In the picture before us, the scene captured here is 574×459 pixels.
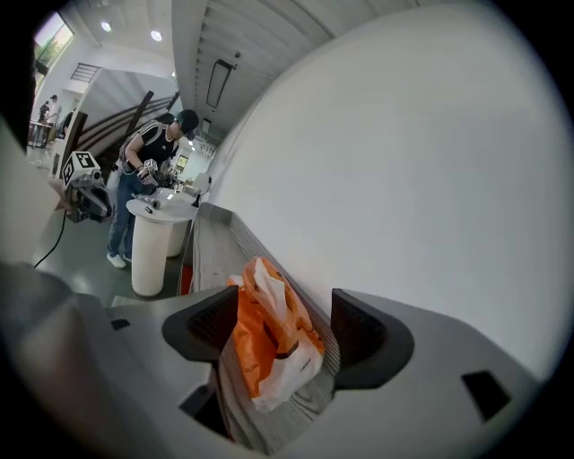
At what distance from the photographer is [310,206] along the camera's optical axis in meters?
0.225

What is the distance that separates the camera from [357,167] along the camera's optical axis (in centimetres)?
17.7

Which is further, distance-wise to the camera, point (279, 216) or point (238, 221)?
point (238, 221)

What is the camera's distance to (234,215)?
0.468 metres

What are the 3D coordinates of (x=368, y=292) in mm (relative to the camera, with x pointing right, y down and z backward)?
(92, 74, -125)

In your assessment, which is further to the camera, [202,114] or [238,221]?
[202,114]

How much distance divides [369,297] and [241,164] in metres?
0.765

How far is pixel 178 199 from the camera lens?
120.6 centimetres

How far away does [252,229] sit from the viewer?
357 millimetres

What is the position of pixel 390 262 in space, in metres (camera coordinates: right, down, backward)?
(0.112, 0.039, -0.118)

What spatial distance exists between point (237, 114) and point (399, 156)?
11.249ft

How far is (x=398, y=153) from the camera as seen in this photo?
5.23 inches

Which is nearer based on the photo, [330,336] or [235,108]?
[330,336]

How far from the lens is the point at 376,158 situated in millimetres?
157

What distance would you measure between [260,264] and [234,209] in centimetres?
44.5

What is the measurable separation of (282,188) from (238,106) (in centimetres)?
298.9

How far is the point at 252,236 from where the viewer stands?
12.99 inches

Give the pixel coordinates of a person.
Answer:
(144, 170)

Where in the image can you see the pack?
(273, 339)
